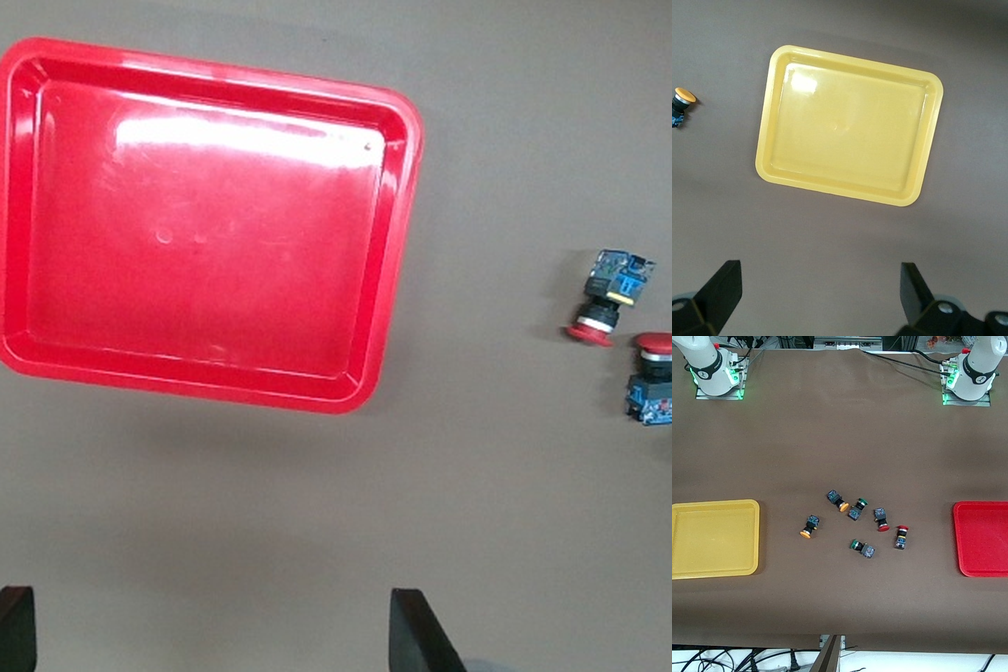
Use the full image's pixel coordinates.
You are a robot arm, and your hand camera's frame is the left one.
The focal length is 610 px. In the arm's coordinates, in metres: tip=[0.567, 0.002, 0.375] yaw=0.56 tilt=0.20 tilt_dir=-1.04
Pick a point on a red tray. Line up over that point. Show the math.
Red tray: at (199, 229)
Going straight down, the gripper lands at: (241, 322)
Gap right in the image ≈ -0.033 m
Gap up in the image ≈ 0.081 m
Image right, in the arm's axes = (cos(yaw), sin(yaw)) = (cos(0.56), sin(0.56)) = (0.847, 0.531)
Image up, in the arm's axes = (-sin(yaw), cos(yaw)) = (-0.531, 0.847)
Move = gap right × image right + gap up × image up = -0.033 × (0.847, 0.531) + 0.081 × (-0.531, 0.847) = (-0.071, 0.051) m
Target = tip + move = (0.567, 0.002) + (-0.071, 0.051) = (0.496, 0.053) m
Length of the move = √((-0.071)² + 0.051²) = 0.087 m
Already lined up (within 0.02 m)? 0.087 ≥ 0.02, so no
